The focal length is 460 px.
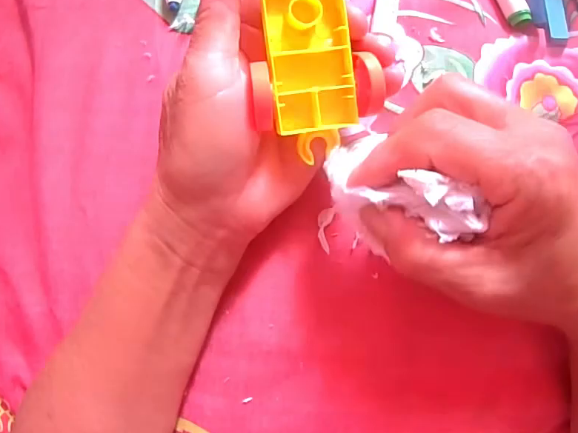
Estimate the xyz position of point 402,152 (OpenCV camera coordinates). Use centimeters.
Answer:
(3.8, -2.1, 14.7)

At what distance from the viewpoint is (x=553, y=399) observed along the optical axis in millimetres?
212

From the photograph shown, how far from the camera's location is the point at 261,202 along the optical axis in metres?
0.187

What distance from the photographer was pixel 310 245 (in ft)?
0.707

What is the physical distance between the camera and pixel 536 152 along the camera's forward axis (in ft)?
0.417

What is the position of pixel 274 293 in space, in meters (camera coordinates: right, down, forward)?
(-0.007, 0.037, 0.217)

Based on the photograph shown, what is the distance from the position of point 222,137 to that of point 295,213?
6.6 centimetres

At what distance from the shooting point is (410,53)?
219mm

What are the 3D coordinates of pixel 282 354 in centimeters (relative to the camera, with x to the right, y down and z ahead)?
(-0.4, 6.8, 21.7)

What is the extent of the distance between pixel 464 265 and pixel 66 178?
20.2 centimetres

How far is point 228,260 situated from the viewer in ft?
0.650

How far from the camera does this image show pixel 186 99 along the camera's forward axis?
0.518ft

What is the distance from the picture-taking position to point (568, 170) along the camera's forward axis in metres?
0.125

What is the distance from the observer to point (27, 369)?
23.1 cm
